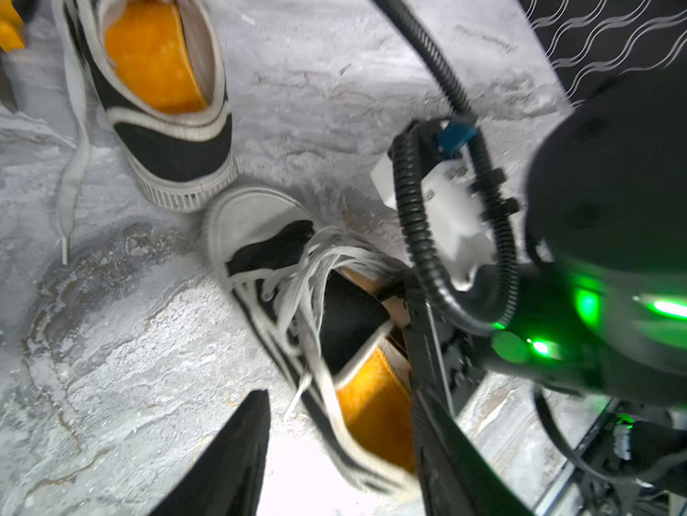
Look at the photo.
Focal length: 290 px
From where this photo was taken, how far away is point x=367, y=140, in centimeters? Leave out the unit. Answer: 31.8
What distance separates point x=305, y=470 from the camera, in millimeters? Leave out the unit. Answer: 238
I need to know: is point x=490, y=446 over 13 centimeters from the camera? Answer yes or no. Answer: yes
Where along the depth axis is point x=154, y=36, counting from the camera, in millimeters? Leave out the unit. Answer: 201
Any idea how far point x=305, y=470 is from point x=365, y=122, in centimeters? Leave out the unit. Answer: 31.9
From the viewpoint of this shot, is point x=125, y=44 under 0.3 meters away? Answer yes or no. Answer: yes
